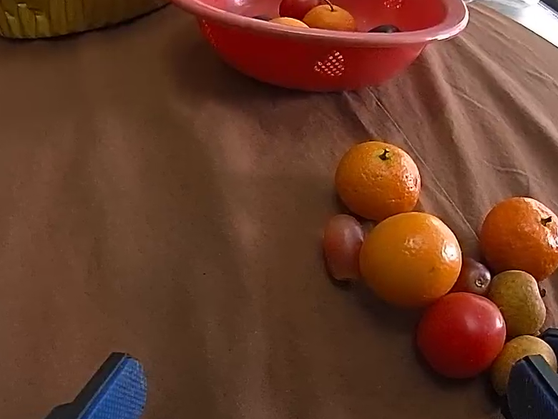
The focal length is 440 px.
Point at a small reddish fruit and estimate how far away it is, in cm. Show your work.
Position in the image: (343, 246)
Edge pixels: (338, 281), (346, 214)
Span in the image = √((346 − 338)² + (281 − 214)²) = 67 px
True span ≈ 2.7 cm
Distance = focal length × true span ÷ span in the image = 440 × 2.7 ÷ 67 = 17.7 cm
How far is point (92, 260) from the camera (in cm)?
16.4
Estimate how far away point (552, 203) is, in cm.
23.4
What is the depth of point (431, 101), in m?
0.277
